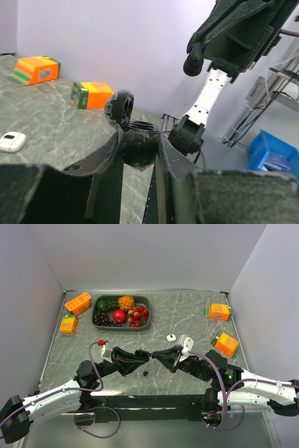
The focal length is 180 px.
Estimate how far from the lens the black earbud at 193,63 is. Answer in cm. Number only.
14.0

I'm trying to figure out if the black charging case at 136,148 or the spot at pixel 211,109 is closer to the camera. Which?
black charging case at 136,148

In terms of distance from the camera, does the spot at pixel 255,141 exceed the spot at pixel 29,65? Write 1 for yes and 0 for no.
1

